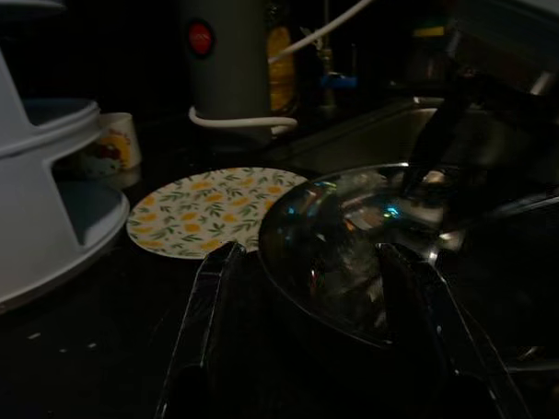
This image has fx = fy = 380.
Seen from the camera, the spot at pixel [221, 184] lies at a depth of 43.9 centimeters.
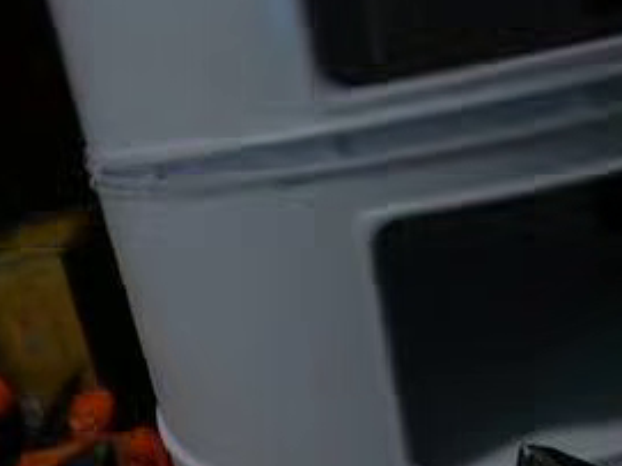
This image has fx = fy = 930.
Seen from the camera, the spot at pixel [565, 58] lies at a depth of 23.3 centimeters.
